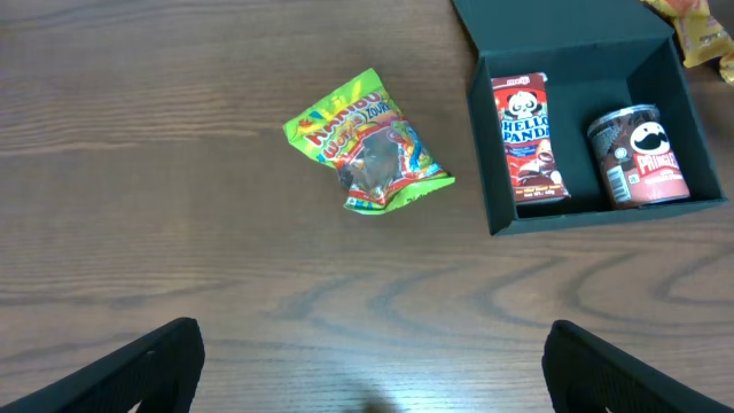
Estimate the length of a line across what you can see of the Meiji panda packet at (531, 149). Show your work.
Actual size ≈ 13.9 cm
Endpoints: (517, 76), (542, 200)
Size in pixels = √((542 − 517)² + (200 − 76)²) = 126 px
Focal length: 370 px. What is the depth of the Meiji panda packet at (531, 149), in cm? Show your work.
Distance = focal length × actual size ÷ size in pixels = 370 × 13.9 ÷ 126 = 40.8 cm
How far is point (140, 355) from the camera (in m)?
0.072
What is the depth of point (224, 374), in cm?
40.6
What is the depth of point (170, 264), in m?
0.439
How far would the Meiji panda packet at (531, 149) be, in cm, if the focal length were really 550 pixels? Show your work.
Distance = focal length × actual size ÷ size in pixels = 550 × 13.9 ÷ 126 = 60.7 cm
